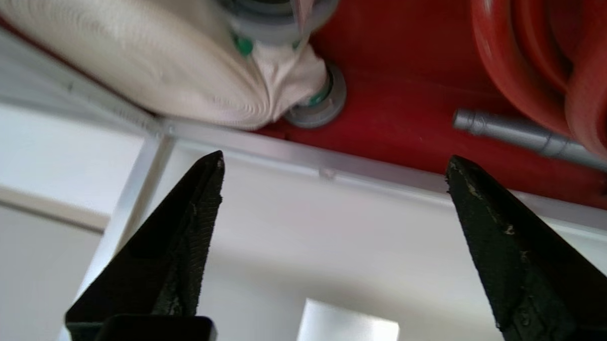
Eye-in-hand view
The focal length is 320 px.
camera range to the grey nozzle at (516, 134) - 40.0 centimetres
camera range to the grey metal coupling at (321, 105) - 47.1 centimetres
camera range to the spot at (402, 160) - 47.3 centimetres
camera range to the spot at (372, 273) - 40.0 centimetres
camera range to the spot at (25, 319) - 52.6 centimetres
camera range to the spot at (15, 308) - 53.3 centimetres
